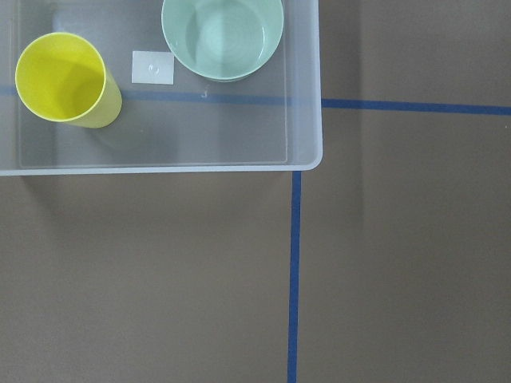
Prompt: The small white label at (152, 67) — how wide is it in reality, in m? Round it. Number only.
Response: 0.04

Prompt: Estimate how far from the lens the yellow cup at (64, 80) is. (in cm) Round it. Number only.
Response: 38

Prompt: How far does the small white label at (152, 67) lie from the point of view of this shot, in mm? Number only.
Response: 405

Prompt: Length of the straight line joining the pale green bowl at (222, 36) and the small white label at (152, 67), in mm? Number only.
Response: 84

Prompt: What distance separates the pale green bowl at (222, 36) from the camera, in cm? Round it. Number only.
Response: 41

